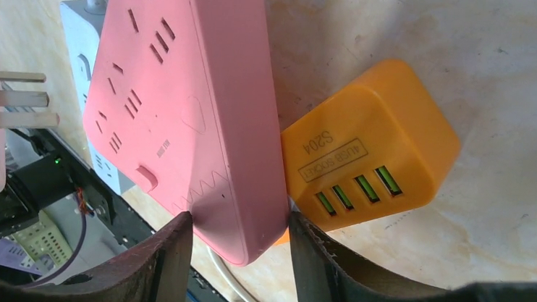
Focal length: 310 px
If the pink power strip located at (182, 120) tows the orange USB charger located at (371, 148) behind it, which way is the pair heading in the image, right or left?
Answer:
left
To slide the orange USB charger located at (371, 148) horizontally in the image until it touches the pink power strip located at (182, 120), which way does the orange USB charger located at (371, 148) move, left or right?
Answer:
left
